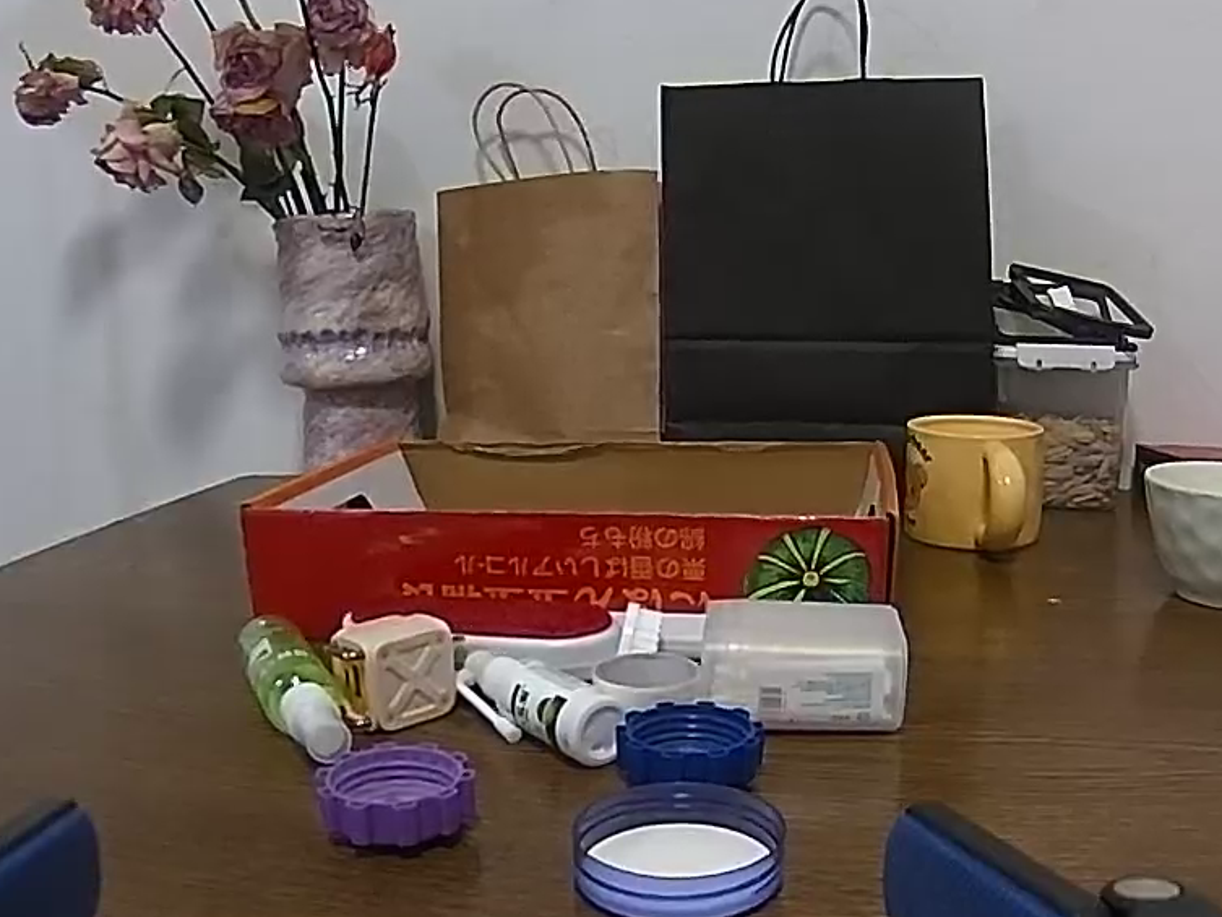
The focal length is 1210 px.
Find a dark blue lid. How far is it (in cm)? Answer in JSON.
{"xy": [690, 745], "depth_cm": 44.0}
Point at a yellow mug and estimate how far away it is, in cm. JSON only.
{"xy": [974, 481], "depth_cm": 73.1}
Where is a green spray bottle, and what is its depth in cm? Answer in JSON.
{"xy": [292, 684], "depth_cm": 49.4}
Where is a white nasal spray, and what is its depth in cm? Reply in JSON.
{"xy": [544, 705], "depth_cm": 46.7}
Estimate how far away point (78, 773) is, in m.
0.466
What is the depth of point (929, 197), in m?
0.829
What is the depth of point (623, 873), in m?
0.345
